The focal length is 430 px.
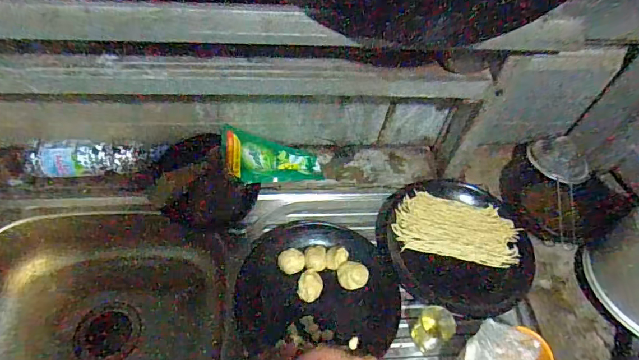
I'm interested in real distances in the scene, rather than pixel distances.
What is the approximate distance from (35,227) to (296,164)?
1.560 ft

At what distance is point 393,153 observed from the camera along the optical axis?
0.873 meters

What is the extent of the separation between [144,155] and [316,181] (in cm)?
31.1

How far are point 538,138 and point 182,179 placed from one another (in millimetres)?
659

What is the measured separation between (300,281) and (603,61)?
0.631 m

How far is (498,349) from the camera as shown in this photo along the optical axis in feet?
1.871

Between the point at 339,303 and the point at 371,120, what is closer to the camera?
the point at 339,303

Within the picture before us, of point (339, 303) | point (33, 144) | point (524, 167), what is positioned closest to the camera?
point (339, 303)

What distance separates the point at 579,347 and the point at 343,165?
1.615 ft

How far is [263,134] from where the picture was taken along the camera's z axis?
31.30 inches

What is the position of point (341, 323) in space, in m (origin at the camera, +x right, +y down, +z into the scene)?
(0.034, 0.219, 0.654)

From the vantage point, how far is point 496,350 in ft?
1.873

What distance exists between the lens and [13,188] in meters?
0.754

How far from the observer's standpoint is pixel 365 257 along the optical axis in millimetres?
708

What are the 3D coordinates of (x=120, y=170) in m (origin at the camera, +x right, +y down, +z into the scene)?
(-0.349, -0.017, 0.755)

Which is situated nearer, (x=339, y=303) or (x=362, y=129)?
(x=339, y=303)

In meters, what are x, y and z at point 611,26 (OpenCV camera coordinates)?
(0.492, -0.259, 0.725)

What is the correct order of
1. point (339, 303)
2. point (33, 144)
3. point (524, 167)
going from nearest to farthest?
1. point (339, 303)
2. point (33, 144)
3. point (524, 167)

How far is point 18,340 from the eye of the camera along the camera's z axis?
0.713m

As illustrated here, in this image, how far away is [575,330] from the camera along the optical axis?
2.255ft

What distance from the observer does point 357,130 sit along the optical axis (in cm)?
81.6

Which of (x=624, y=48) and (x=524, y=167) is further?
(x=524, y=167)

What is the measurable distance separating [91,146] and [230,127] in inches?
9.52
